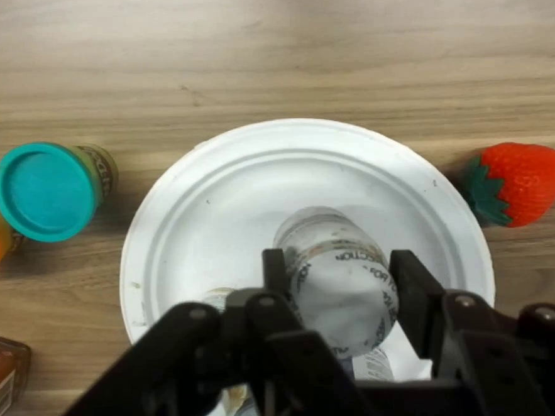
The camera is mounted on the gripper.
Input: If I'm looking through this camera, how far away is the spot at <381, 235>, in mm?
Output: approx. 279 millimetres
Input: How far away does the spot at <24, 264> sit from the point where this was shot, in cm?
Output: approx. 29.4 centimetres
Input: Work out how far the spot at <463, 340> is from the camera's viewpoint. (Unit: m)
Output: approx. 0.103 metres
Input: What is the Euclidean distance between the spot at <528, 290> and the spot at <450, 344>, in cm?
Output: approx. 20.9 centimetres
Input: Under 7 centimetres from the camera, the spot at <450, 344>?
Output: no
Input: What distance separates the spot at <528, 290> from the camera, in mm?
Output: approx. 288 millimetres
